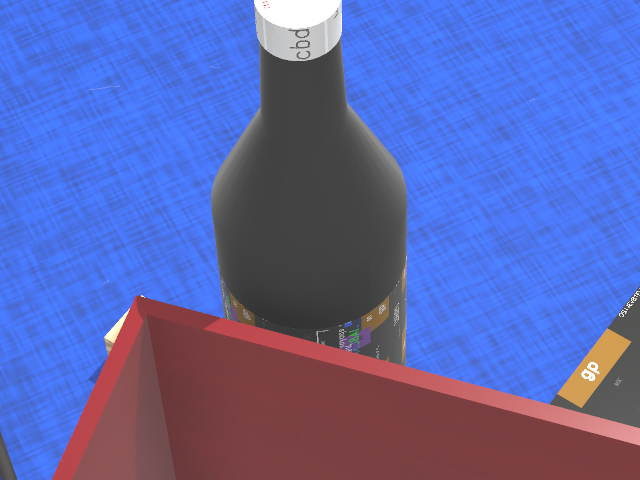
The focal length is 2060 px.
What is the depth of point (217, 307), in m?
0.99
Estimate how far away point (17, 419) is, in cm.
96.1
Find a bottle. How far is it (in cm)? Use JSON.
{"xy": [312, 199], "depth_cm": 76.0}
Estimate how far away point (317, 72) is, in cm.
71.9
